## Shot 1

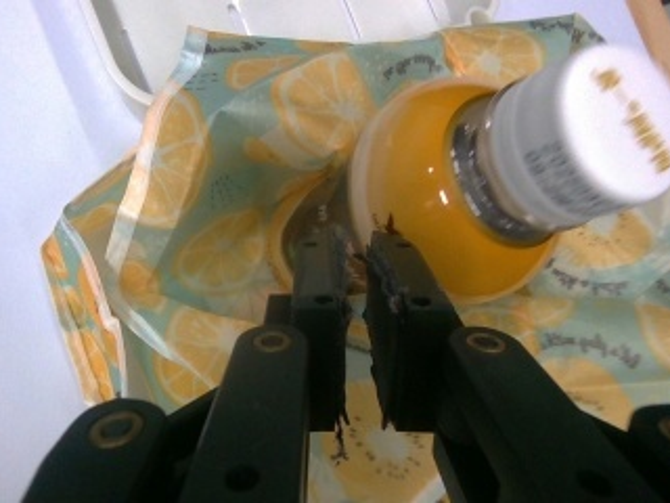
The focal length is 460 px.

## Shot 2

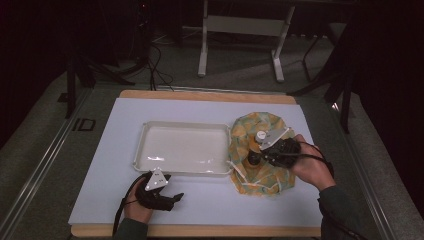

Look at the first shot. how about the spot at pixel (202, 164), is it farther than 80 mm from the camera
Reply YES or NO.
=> YES
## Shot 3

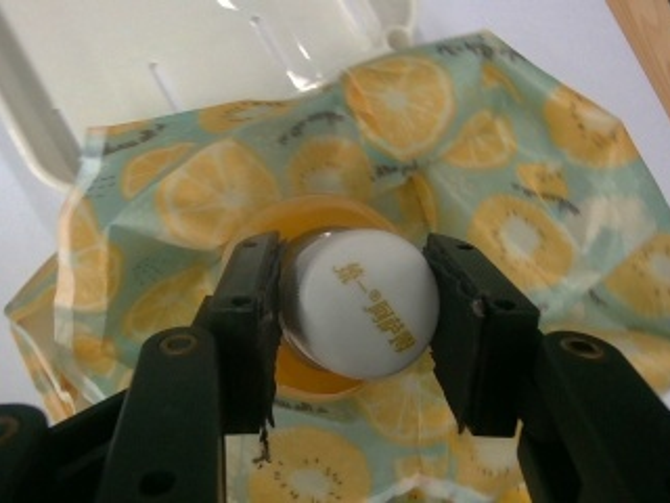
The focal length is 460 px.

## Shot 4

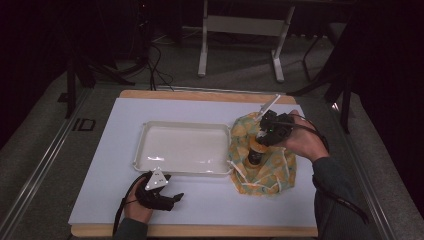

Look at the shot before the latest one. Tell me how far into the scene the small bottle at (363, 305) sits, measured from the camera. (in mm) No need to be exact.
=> 91 mm
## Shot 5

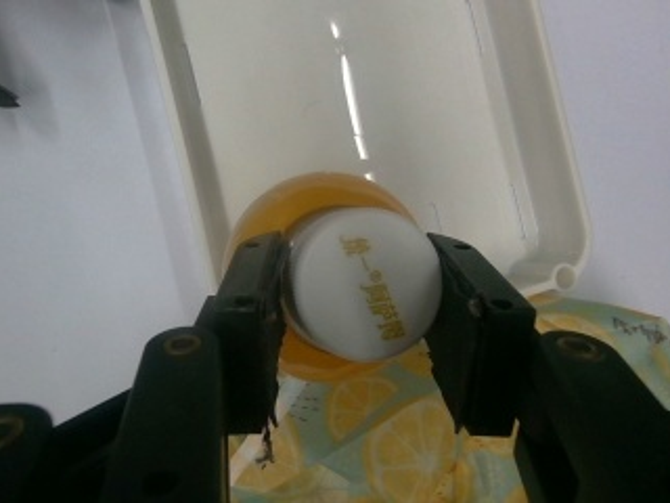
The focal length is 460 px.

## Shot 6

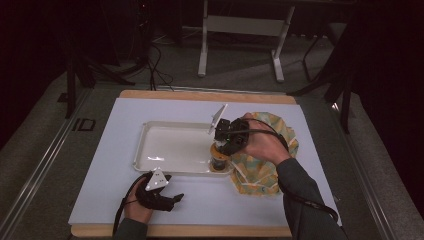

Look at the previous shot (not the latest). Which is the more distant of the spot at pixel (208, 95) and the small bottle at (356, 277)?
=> the spot at pixel (208, 95)
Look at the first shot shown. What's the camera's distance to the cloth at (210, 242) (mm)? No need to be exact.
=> 196 mm
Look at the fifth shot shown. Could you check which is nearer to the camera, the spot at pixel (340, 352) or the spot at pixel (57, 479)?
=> the spot at pixel (57, 479)
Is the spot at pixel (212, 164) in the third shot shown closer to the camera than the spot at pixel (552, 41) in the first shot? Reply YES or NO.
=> YES
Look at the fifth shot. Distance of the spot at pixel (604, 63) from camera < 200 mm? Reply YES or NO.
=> NO
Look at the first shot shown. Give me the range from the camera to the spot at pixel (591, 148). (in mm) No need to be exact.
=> 88 mm
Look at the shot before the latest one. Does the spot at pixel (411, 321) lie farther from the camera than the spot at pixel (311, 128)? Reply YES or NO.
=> NO
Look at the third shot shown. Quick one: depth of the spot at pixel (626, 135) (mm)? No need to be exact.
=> 204 mm
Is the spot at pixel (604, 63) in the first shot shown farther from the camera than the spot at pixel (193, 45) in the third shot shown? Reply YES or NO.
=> NO
